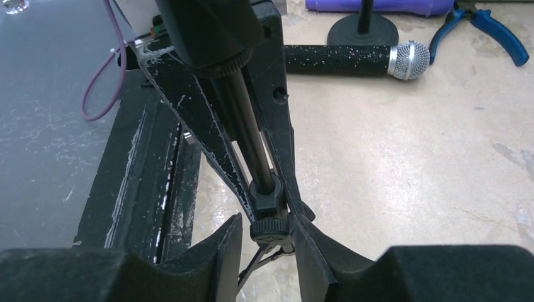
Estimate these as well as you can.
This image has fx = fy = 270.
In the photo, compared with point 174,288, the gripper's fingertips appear higher.
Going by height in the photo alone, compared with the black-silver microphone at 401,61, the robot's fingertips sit lower.
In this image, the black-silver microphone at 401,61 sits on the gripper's right.
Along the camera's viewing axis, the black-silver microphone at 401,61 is 35.4 centimeters out.
